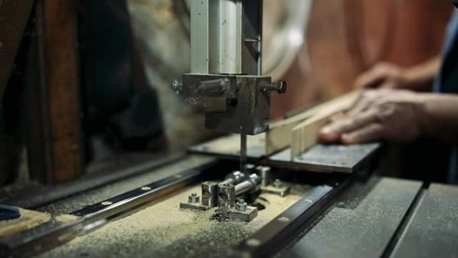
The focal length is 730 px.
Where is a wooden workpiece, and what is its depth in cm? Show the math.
Pixel: (304, 125)
Edges: (266, 149), (358, 92)
Size in pixels = √((358 - 266)² + (149 - 92)²) = 108 px
True size ≈ 17.9 cm
Depth = focal length × true size / size in pixels = 730 × 17.9 / 108 = 121.0 cm
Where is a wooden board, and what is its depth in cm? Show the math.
Pixel: (288, 124)
Edges: (266, 143), (358, 91)
Size in pixels = √((358 - 266)² + (143 - 91)²) = 106 px
True size ≈ 17.3 cm
Depth = focal length × true size / size in pixels = 730 × 17.3 / 106 = 119.1 cm
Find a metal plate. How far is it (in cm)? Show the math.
Pixel: (327, 157)
Edges: (268, 163), (380, 145)
Size in pixels = √((380 - 268)² + (163 - 145)²) = 113 px
True size ≈ 17.7 cm
Depth = focal length × true size / size in pixels = 730 × 17.7 / 113 = 114.3 cm
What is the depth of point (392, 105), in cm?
133.2
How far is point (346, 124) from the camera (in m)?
1.270
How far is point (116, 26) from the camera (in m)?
1.279
